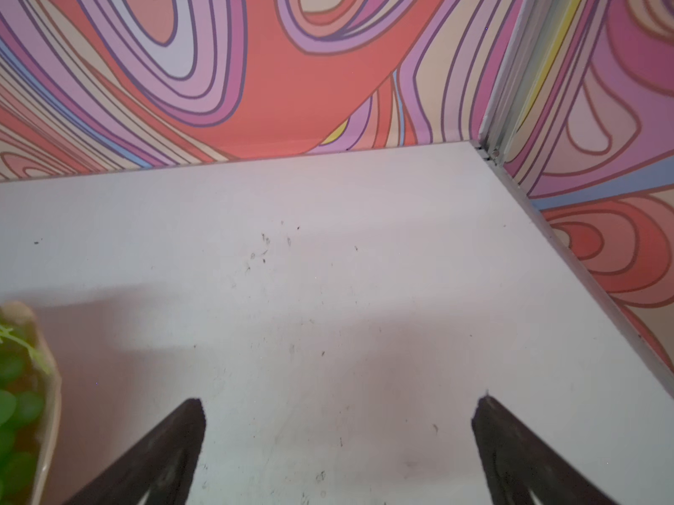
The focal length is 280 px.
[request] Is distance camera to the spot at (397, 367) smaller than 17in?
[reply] Yes.
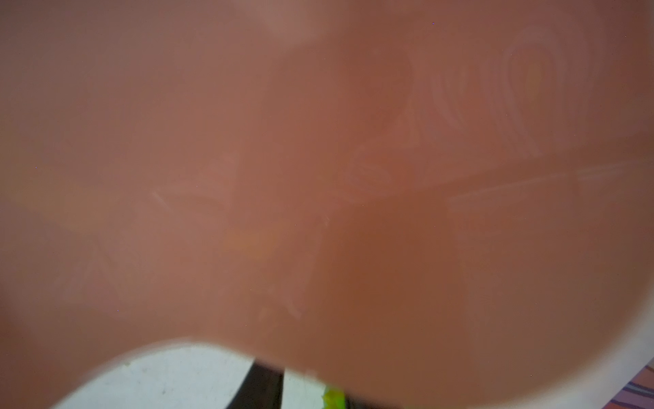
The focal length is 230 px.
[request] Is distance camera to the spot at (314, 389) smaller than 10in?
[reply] Yes.
